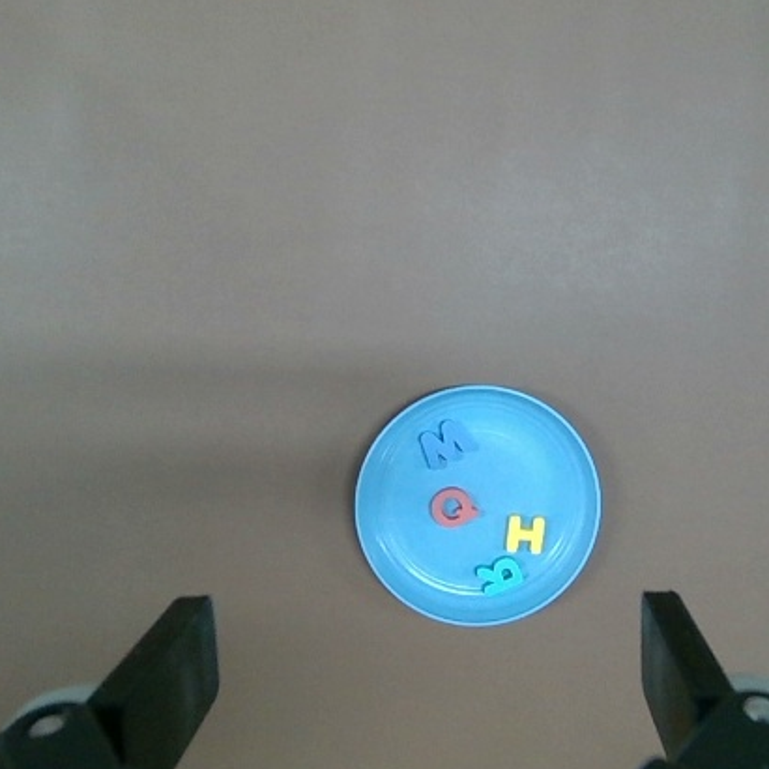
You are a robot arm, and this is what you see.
Find the true width of the blue plate at pixel (479, 496).
Answer:
19.6cm
